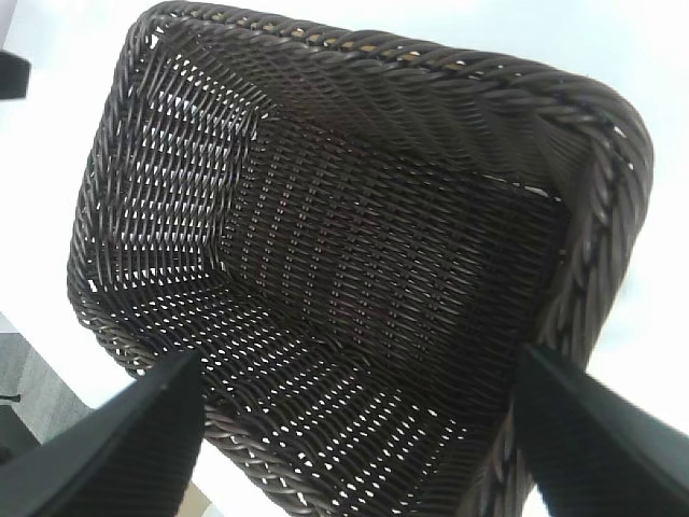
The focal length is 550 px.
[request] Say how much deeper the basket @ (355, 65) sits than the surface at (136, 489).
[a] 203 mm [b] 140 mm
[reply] b
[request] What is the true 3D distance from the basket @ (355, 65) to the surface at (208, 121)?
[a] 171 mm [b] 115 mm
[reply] a
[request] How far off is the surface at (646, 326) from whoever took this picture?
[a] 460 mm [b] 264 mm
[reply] b
